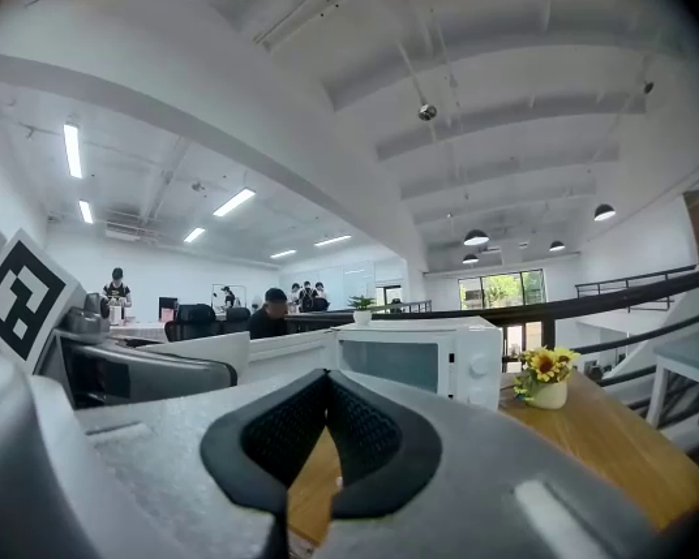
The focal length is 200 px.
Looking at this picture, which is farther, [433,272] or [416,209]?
[433,272]

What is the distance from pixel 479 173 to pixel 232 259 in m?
6.888

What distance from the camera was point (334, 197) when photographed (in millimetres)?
2029

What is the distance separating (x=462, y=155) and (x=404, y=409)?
453.3 cm

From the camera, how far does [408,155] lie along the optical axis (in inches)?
129.55

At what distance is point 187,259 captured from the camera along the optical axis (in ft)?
14.935

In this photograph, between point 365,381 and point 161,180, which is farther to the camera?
point 161,180

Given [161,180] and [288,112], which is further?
[161,180]

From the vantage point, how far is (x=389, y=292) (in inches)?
215.65

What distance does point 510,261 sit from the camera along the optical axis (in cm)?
498.9

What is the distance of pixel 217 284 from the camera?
16.970ft

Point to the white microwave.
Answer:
(419,360)

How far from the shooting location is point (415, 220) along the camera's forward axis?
518.1cm

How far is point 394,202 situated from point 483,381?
159.72 inches

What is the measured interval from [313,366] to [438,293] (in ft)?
19.446

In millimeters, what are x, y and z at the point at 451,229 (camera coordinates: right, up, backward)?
(3059, 1453, -5470)

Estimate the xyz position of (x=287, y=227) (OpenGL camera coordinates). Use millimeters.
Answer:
(-1706, 1452, -5159)

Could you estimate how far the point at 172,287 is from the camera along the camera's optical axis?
4.157 meters
